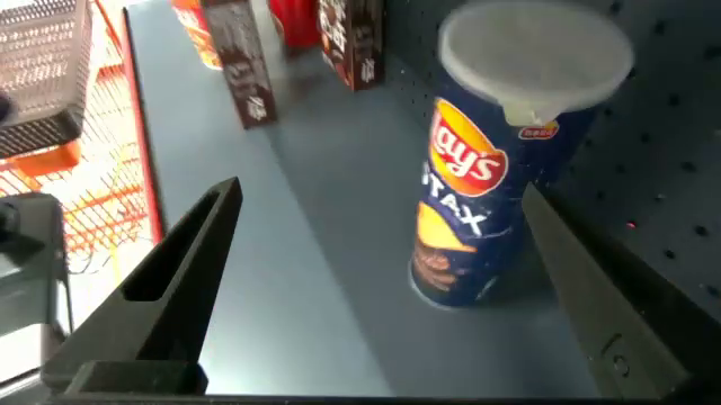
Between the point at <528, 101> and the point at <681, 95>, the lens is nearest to the point at <528, 101>.
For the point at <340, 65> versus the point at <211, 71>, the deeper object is the point at <211, 71>.
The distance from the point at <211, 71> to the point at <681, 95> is 527 mm.
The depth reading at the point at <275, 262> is 329 mm.
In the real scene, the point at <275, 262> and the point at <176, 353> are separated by 255 mm, point to point.
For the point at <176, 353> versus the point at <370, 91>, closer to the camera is the point at <176, 353>.
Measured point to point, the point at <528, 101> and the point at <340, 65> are 343 mm apart.
